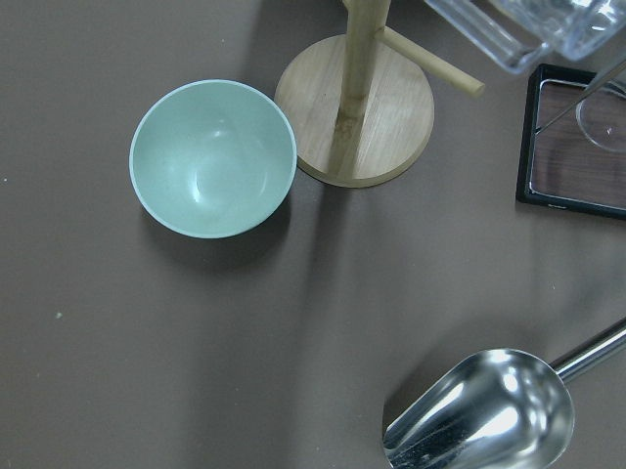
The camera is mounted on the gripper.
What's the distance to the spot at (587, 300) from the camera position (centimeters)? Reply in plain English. The distance between the lens and the spot at (587, 300) is 39.7 centimeters.
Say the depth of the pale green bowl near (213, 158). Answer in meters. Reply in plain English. The pale green bowl near (213, 158) lies at roughly 0.412 meters from the camera.
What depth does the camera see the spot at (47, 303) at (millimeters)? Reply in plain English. The camera is separated from the spot at (47, 303) by 399 millimeters.
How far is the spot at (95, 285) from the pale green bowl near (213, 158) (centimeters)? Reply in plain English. Between the spot at (95, 285) and the pale green bowl near (213, 158), the distance is 15.4 centimeters.
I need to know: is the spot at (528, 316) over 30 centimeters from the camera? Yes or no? Yes
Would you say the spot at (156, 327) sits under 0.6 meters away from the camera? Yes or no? Yes
